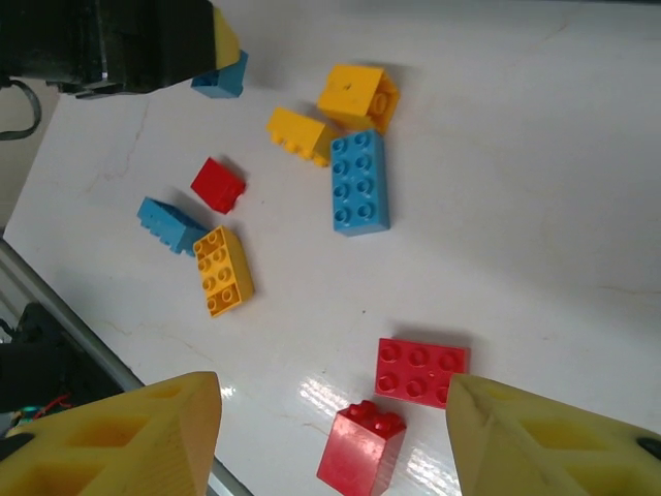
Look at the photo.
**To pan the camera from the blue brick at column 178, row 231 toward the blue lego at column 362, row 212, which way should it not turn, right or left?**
left

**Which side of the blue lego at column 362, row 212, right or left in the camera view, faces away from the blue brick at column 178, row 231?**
right

